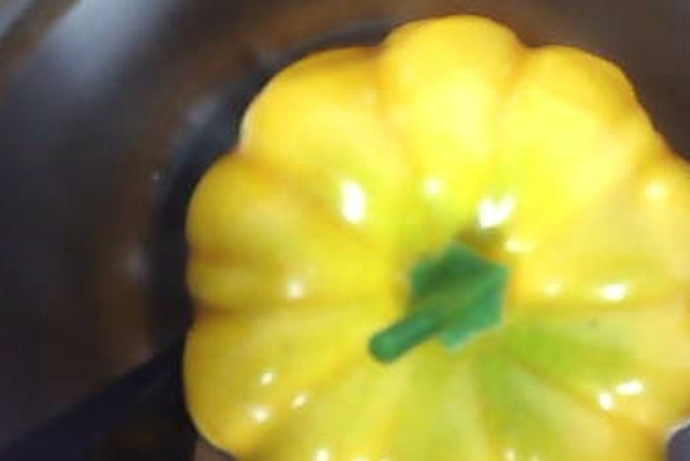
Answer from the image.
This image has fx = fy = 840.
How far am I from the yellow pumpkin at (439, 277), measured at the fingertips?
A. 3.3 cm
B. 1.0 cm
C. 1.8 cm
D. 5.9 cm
A.
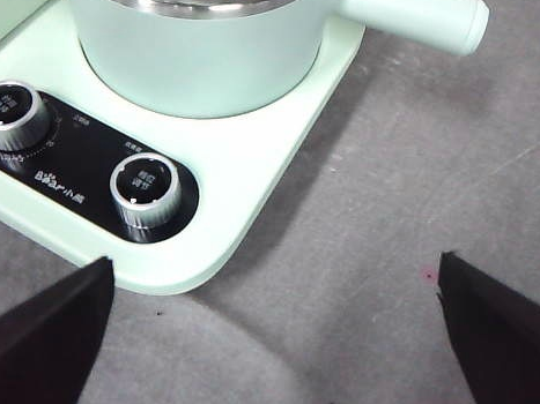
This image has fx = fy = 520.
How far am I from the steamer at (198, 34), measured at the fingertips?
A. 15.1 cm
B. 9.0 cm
A.
